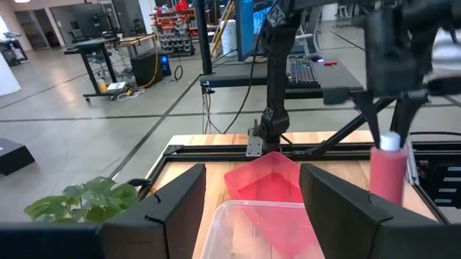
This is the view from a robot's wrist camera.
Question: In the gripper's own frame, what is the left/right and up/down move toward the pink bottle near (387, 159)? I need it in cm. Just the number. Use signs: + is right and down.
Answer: (22, 10)

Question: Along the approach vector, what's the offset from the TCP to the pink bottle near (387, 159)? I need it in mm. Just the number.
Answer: 220

